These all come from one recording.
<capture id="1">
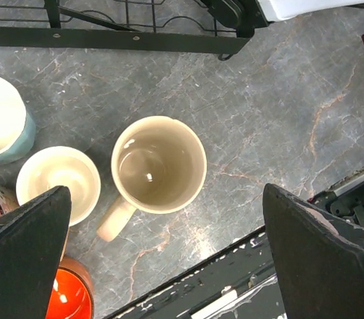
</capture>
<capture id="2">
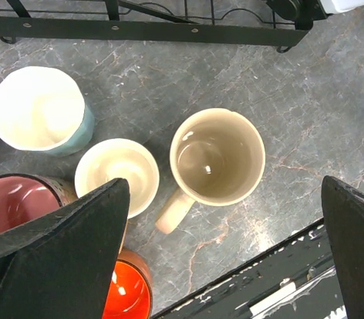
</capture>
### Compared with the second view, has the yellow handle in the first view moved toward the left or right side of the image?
left

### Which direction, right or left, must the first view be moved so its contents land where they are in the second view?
right

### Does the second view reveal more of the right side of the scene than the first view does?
no

